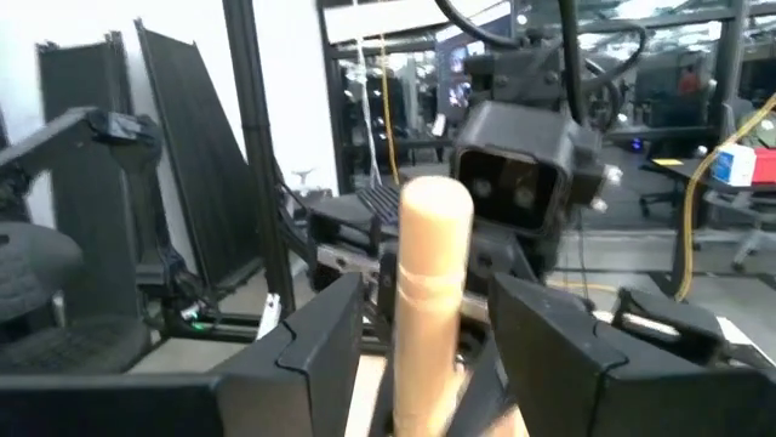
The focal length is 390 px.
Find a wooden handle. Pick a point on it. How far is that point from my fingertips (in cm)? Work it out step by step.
Where the fingertips would meet: pixel (432, 285), depth ≈ 10.9 cm
Wooden handle: pixel (438, 206), depth ≈ 8.9 cm
Ahead = object depth − fingertip depth = 8.9 − 10.9 = -2.0 cm
Right of the fingertips ≈ -0.1 cm
Down from the fingertips ≈ -2.1 cm
Distance = √(ahead² + right² + down²) = √((-2.0)² + (-0.1)² + (-2.1)²) = 2.9 cm
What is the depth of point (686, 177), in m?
2.294
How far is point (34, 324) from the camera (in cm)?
138.7
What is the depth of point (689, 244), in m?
2.297
